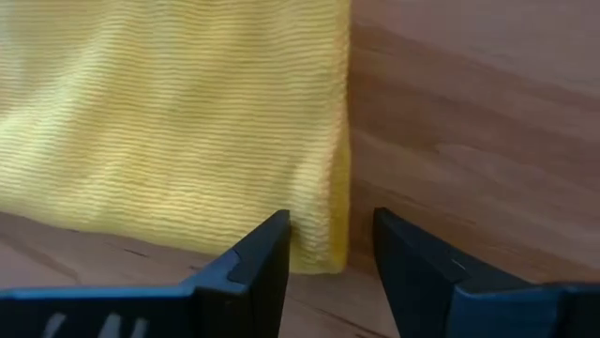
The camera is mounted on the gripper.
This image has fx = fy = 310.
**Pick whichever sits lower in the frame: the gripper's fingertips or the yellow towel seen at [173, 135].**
the gripper's fingertips

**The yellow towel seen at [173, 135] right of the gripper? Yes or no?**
no

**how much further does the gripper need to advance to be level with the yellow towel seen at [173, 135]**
2.1 centimetres

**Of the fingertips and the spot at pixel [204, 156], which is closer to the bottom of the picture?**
the fingertips

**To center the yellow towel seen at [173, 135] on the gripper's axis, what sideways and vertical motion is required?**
left: 6.1 centimetres / up: 2.6 centimetres

